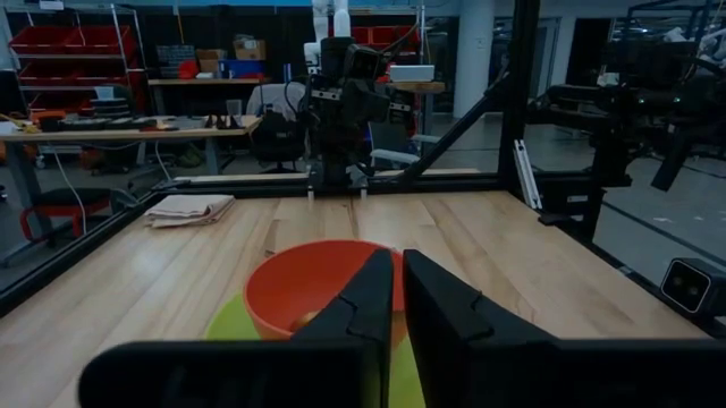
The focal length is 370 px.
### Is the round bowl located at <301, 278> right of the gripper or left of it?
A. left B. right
A. left

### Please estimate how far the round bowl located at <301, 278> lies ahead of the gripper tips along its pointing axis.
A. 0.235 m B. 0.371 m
A. 0.235 m

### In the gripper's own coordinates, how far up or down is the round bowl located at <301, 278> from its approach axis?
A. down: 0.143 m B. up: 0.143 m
A. down: 0.143 m

